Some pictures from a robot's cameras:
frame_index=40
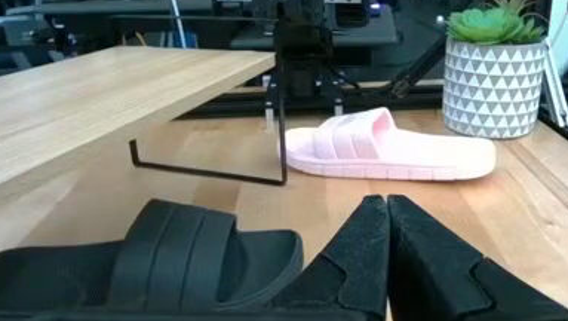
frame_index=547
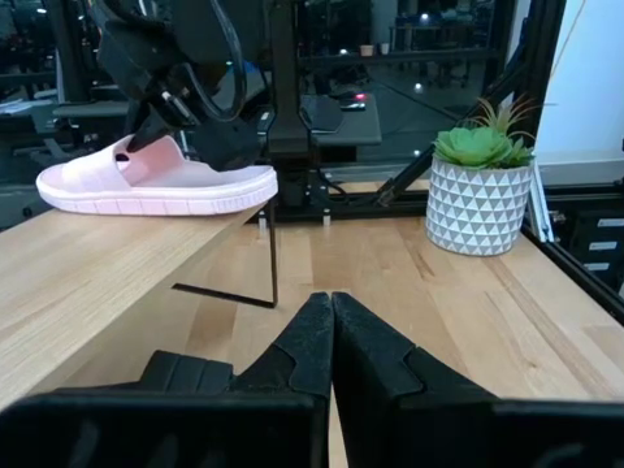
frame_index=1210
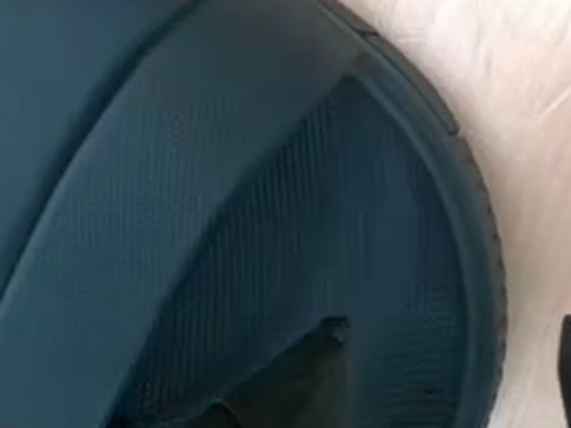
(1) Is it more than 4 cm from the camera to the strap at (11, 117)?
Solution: Yes.
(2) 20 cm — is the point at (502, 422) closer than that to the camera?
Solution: Yes.
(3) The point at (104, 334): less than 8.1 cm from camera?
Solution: No.
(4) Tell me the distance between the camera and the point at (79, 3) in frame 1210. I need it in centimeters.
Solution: ~9.4 cm.
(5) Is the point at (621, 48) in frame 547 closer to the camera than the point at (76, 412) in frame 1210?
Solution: No.
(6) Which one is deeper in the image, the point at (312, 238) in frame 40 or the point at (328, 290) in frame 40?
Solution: The point at (312, 238) in frame 40.
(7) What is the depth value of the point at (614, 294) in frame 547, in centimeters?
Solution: ~51.5 cm.
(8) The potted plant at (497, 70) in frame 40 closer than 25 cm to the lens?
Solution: No.
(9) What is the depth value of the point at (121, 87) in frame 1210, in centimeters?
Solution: ~9.5 cm.
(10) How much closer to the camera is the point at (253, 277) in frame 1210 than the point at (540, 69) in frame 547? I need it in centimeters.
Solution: 50.2 cm.
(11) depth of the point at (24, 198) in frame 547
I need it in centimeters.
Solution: ~319.6 cm.
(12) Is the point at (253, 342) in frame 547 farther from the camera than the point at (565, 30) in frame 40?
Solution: No.
